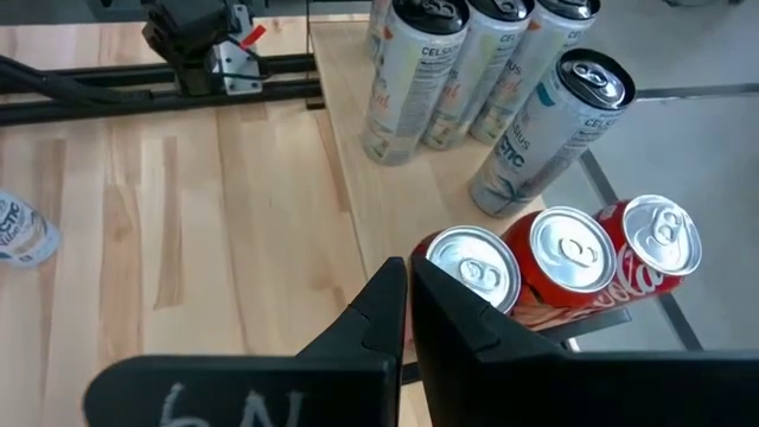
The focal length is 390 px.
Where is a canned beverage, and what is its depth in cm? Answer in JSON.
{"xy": [584, 95], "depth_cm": 23.8}
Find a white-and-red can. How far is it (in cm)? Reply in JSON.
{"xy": [649, 227], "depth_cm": 23.6}
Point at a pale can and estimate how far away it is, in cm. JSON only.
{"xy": [30, 236], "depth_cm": 39.0}
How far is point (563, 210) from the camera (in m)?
0.235
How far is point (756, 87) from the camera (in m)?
2.194
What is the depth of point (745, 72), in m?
2.246
